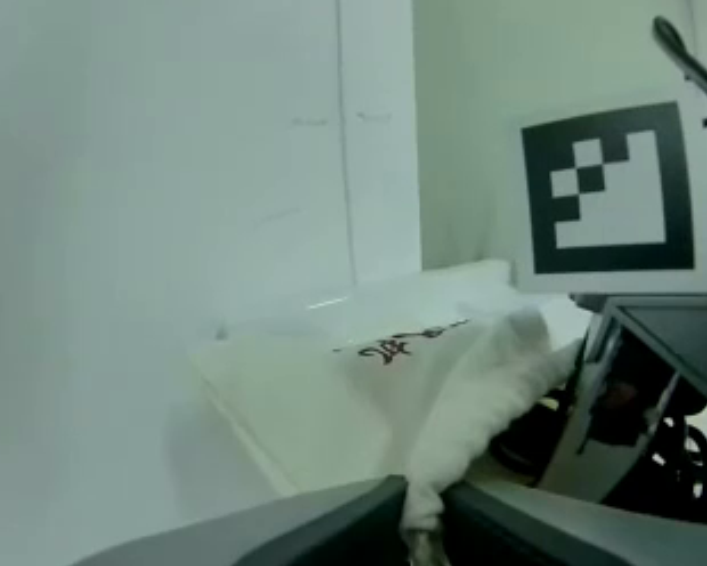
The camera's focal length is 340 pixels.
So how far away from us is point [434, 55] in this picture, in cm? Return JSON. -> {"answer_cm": 52.2}
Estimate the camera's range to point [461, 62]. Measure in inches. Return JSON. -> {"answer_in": 21.4}
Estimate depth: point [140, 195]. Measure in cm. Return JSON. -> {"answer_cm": 31.8}
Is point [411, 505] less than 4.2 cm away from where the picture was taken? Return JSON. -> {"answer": false}
